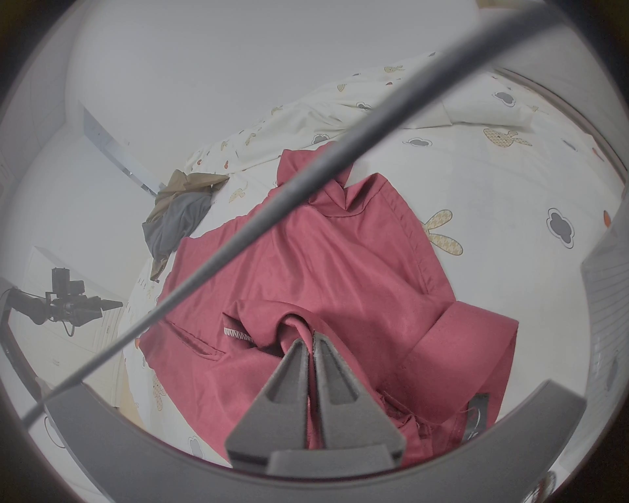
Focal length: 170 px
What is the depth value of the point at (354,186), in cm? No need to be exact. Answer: 20
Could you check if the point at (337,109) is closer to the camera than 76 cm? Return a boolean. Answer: True
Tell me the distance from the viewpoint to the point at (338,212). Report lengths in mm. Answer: 206
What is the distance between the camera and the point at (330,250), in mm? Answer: 169
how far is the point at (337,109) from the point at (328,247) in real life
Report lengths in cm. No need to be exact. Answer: 35
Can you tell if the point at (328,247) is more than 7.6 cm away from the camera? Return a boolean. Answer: True
